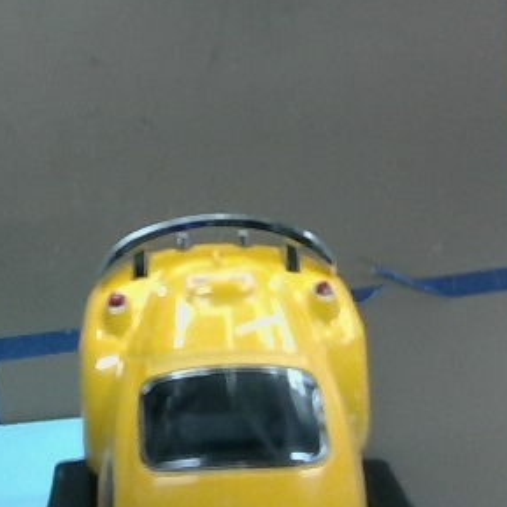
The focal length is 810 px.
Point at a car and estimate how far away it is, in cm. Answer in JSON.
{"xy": [225, 358], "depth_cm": 11.9}
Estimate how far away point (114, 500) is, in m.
0.12
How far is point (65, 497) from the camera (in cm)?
14.1
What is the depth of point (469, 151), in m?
0.33
